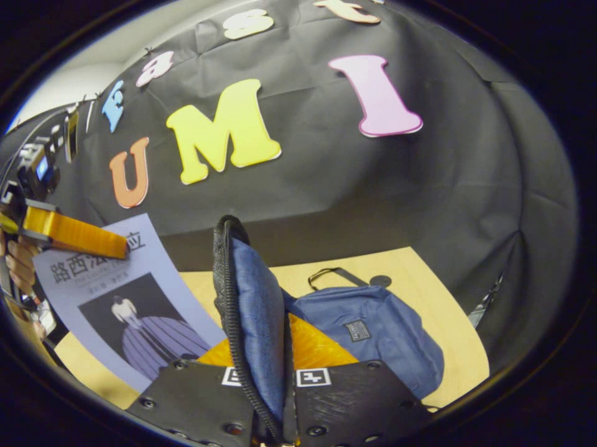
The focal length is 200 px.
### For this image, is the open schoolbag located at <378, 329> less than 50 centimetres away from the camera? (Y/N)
Y

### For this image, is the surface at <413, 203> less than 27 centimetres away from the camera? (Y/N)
N

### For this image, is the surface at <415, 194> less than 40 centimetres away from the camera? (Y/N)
N

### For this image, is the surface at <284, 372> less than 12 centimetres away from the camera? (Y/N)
Y

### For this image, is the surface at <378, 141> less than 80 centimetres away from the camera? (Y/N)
Y

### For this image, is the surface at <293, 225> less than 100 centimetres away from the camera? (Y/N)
Y

